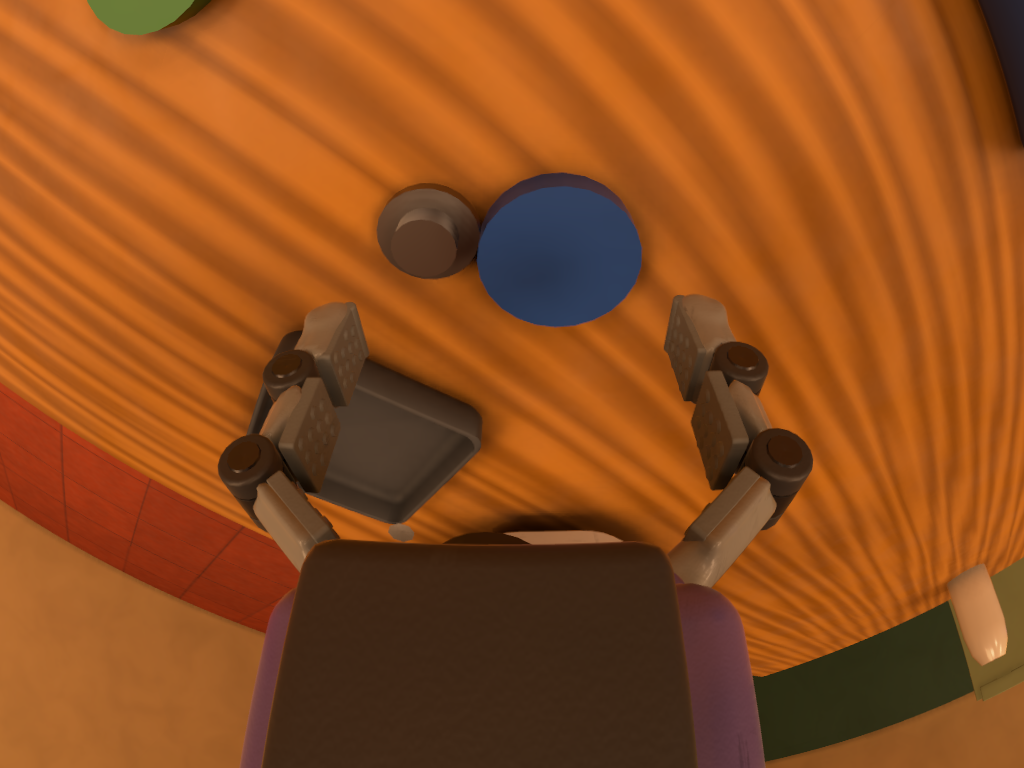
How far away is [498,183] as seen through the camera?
0.521 ft

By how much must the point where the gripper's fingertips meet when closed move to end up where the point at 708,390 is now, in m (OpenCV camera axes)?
(0.041, 0.017, -0.029)

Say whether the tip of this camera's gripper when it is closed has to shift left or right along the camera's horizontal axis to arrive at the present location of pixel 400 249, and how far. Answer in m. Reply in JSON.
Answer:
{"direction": "left", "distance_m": 0.037}

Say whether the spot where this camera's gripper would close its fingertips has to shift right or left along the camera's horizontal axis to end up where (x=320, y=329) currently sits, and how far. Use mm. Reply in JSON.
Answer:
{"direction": "left", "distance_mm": 47}

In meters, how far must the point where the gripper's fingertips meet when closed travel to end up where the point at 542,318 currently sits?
0.056

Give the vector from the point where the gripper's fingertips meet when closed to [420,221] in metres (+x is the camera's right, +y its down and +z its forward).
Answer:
(-0.030, -0.036, 0.024)

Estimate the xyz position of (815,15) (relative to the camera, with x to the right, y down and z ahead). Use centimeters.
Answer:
(9.4, -11.5, 10.8)

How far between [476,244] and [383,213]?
34 mm

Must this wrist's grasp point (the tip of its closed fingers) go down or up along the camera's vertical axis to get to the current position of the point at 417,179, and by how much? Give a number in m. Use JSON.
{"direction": "up", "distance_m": 0.052}

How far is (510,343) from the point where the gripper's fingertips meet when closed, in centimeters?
7.9

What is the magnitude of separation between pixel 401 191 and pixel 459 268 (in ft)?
0.114

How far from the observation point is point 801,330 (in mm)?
199

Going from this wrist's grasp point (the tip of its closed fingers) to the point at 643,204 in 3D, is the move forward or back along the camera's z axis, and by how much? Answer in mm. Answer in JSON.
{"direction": "forward", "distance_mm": 33}

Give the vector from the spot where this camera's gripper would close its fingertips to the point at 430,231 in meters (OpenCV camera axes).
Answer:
(-0.027, -0.033, 0.027)

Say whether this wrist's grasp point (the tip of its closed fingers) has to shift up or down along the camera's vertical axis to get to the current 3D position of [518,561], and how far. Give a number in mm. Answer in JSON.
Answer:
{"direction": "down", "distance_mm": 30}

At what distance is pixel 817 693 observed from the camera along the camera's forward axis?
125.24 inches

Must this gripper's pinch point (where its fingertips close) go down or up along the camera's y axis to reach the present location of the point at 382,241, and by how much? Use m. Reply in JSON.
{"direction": "up", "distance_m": 0.034}

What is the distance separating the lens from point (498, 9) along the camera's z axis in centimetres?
11.8

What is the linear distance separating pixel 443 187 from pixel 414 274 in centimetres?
3.1

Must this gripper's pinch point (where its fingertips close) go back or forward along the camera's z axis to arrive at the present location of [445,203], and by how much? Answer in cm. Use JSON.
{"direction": "forward", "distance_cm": 2.9}
